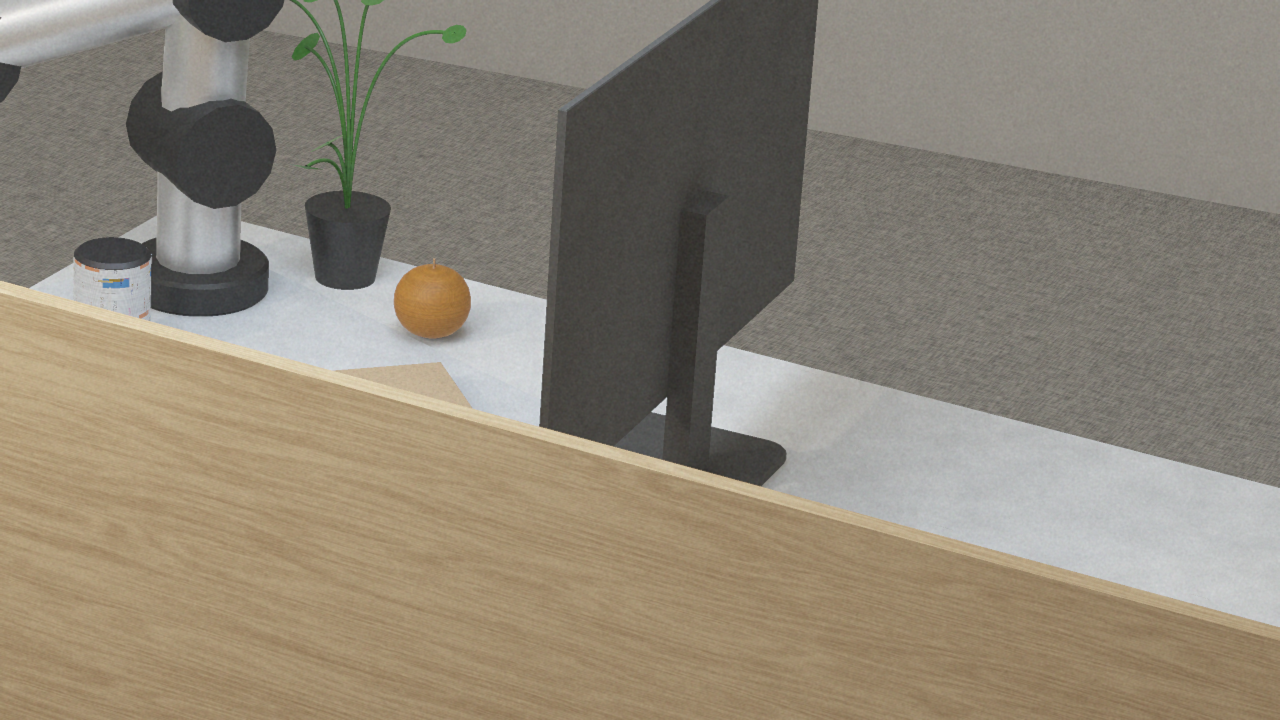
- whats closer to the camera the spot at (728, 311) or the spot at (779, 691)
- the spot at (779, 691)
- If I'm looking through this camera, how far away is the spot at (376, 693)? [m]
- 3.23m
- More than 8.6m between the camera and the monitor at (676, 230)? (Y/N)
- N
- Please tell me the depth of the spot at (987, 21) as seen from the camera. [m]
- 6.76m
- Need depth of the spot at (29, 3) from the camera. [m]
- 3.90m
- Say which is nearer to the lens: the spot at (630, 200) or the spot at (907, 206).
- the spot at (630, 200)
